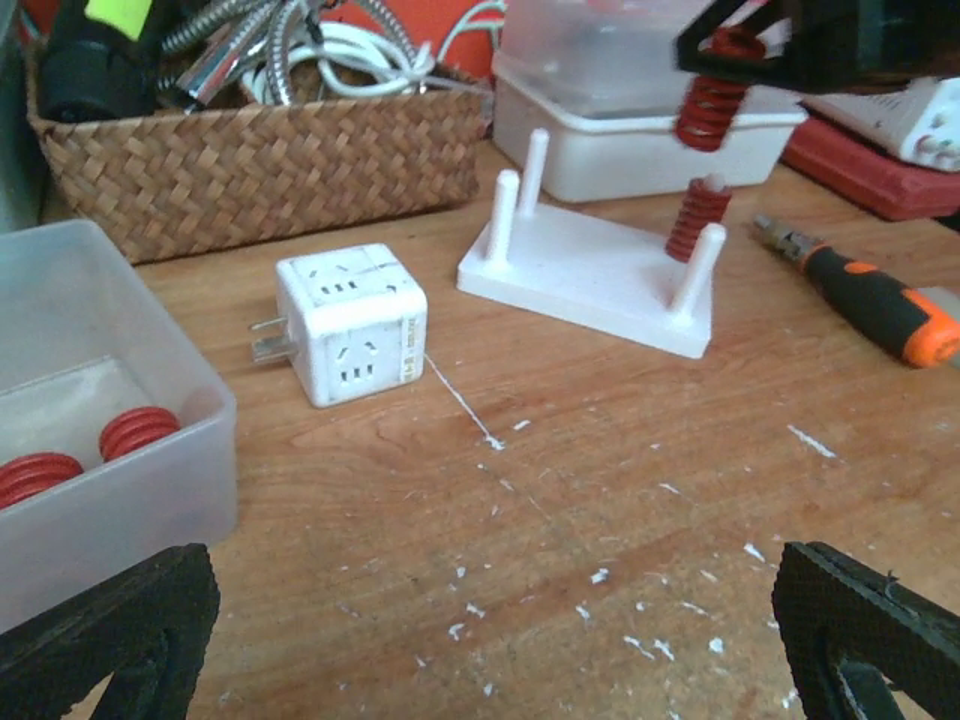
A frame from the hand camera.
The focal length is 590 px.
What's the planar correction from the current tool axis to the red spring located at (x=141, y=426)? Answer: To center the red spring located at (x=141, y=426) on the tool axis, the gripper moves 13.6 cm to the left and 4.5 cm down.
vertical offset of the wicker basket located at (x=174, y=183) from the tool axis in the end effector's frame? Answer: Looks like 2.4 cm up.
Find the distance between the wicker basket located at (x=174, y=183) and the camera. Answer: Depth: 32.5 cm.
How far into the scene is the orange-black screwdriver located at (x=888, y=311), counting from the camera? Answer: The orange-black screwdriver located at (x=888, y=311) sits about 37.5 cm away.
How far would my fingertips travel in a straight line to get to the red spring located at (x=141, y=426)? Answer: About 18.6 cm from the red spring located at (x=141, y=426).
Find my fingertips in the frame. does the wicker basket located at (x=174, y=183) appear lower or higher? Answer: In the frame, the wicker basket located at (x=174, y=183) appears higher than the fingertips.
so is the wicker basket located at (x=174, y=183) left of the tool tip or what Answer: yes
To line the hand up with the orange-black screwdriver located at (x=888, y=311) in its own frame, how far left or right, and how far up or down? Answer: The alignment correction needed for the orange-black screwdriver located at (x=888, y=311) in the gripper's own frame is 25.4 cm to the right and 5.7 cm down.
